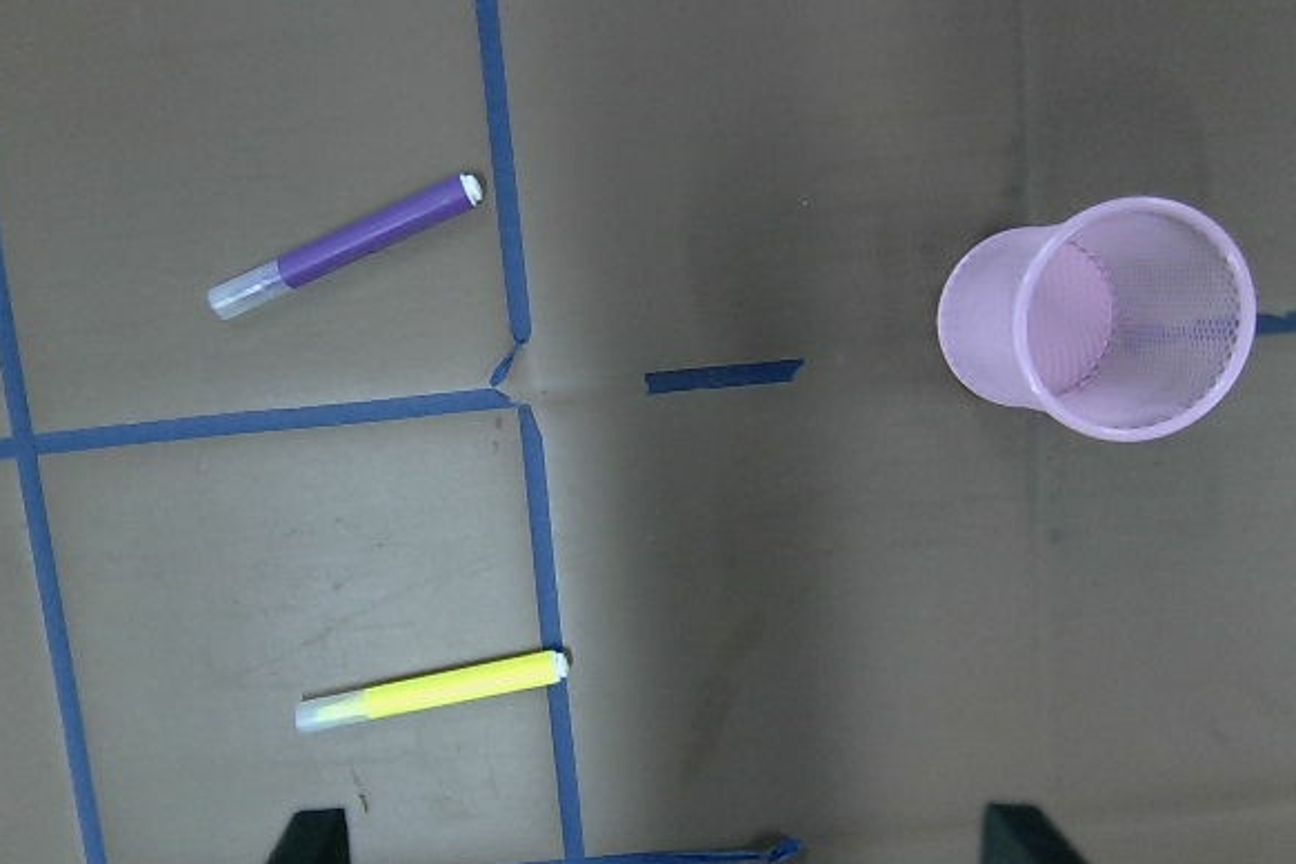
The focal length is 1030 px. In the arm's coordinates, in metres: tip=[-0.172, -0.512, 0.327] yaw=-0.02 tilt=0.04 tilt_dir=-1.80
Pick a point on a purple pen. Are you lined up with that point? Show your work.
Purple pen: at (459, 194)
Where the gripper would land: (622, 469)
Error right in the picture ≈ -0.074 m
Error up in the picture ≈ 0.128 m
Picture right, in the arm's axes = (cos(yaw), sin(yaw)) = (cos(-0.02), sin(-0.02)) = (1.000, -0.020)
Picture up, in the arm's axes = (-sin(yaw), cos(yaw)) = (0.020, 1.000)
Move = error right × picture right + error up × picture up = -0.074 × (1.000, -0.020) + 0.128 × (0.020, 1.000) = (-0.071, 0.129) m
New position = tip + move = (-0.172, -0.512) + (-0.071, 0.129) = (-0.243, -0.383) m
Distance to move = √((-0.071)² + 0.129²) = 0.147 m
Lined up (within 0.02 m)? 0.147 ≥ 0.02, so no
